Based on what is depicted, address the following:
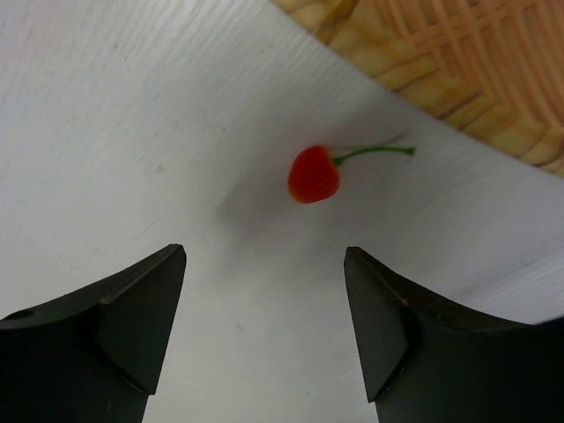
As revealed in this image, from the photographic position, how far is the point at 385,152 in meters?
0.152

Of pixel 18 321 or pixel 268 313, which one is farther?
pixel 268 313

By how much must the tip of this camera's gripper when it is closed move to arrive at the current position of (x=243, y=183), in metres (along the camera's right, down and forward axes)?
(-0.010, -0.032, 0.020)

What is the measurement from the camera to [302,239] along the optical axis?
18.5 cm

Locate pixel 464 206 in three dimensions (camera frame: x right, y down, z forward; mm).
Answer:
(90, -4, 163)

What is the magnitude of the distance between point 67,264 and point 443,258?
0.736 ft

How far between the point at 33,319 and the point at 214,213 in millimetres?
116

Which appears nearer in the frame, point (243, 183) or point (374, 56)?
point (374, 56)

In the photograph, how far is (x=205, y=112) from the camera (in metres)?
0.151

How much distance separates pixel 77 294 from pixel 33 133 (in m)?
0.118

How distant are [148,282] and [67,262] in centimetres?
14.1

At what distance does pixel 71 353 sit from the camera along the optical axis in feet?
0.229

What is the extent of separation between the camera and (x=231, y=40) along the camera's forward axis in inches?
5.27

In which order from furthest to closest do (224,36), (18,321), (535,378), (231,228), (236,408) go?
(236,408), (231,228), (224,36), (18,321), (535,378)

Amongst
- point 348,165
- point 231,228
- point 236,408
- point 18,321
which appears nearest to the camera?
point 18,321

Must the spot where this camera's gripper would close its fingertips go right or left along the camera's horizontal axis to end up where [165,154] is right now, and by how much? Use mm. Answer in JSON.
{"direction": "left", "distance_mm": 47}

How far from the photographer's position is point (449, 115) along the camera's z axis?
100mm

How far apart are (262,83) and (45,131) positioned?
0.110 m

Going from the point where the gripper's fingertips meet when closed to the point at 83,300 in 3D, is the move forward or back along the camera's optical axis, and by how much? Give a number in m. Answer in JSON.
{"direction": "back", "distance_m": 0.064}

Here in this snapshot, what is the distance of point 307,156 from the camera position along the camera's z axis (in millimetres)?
147

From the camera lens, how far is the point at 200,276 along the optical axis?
209 millimetres

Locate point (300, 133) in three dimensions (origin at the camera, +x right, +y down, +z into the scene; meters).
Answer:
(0.011, -0.036, 0.152)

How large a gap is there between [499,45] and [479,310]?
0.152m

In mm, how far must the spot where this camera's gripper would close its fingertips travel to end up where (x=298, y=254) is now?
45

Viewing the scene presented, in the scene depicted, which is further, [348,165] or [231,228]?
[231,228]

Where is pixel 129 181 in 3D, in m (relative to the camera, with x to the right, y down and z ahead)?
(-0.075, -0.017, 0.177)

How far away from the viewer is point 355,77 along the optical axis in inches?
5.36
